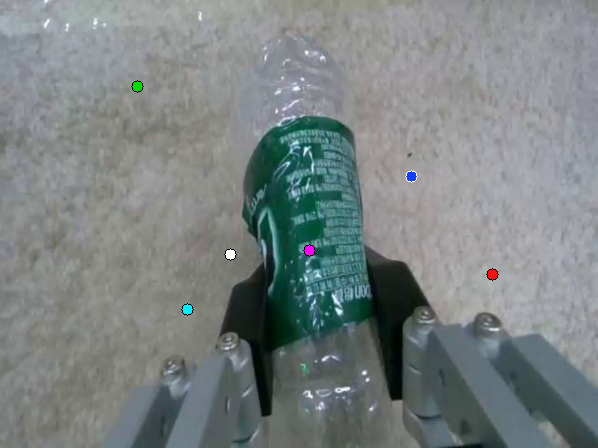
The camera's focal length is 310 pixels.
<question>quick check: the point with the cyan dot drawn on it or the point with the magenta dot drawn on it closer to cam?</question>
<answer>the point with the magenta dot drawn on it</answer>
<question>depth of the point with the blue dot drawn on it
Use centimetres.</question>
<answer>16.3 cm</answer>
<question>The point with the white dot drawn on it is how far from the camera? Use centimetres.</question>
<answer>13.8 cm</answer>
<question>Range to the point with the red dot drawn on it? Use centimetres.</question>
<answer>15.2 cm</answer>
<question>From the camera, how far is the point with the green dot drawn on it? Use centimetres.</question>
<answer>15.8 cm</answer>
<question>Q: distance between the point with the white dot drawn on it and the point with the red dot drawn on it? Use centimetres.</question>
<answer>12.9 cm</answer>
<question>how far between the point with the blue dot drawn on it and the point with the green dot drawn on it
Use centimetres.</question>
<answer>14.8 cm</answer>
